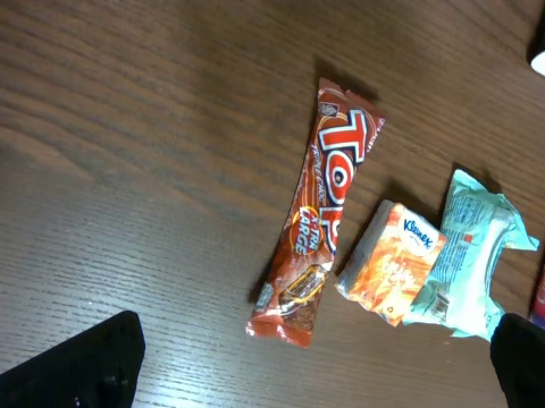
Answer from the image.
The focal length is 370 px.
gripper lateral delta to the red snack packet at 349,124: 2.1 cm right
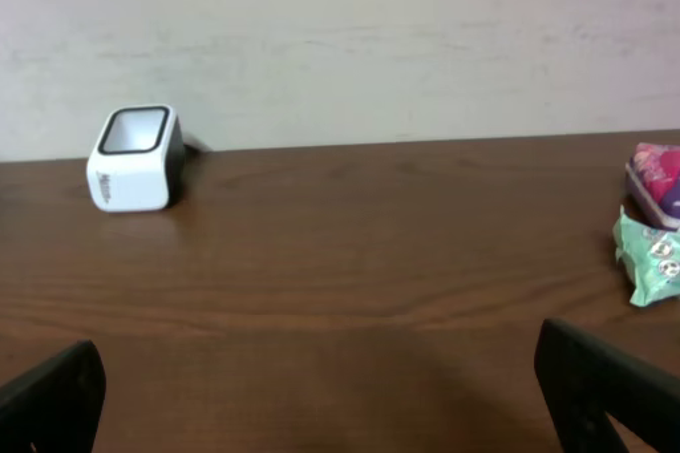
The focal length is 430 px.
gripper lateral delta to the white barcode scanner: 18.6 cm left
